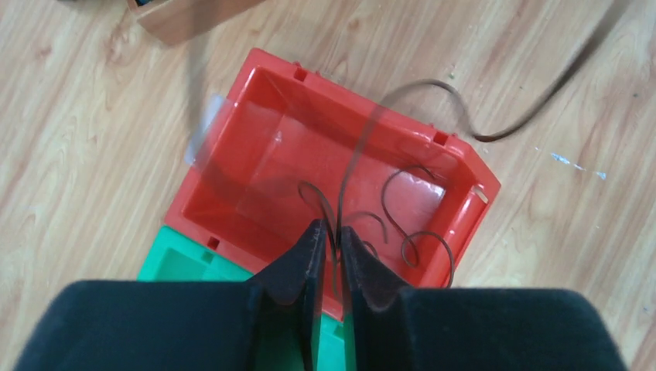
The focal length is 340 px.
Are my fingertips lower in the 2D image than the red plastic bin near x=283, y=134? Yes.
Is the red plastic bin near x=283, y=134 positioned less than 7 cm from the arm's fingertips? No.
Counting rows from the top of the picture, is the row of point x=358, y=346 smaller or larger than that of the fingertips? Larger.
